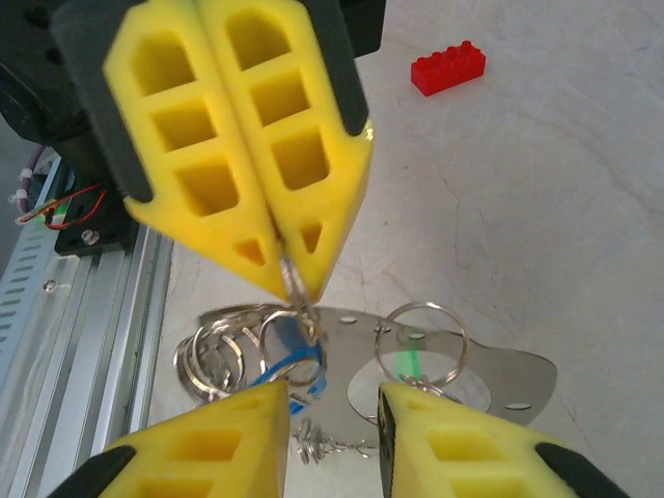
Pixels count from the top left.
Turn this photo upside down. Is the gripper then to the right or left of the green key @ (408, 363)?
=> right
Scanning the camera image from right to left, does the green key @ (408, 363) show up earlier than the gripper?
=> yes
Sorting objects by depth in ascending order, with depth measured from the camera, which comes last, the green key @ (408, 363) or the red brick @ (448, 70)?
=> the red brick
